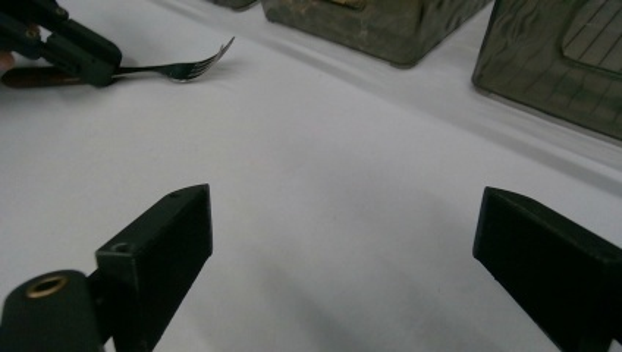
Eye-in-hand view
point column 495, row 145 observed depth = 15.8 cm
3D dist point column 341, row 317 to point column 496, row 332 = 5.3 cm
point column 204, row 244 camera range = 8.6 cm
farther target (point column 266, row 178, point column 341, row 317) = point column 266, row 178
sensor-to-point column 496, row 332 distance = 10.8 cm
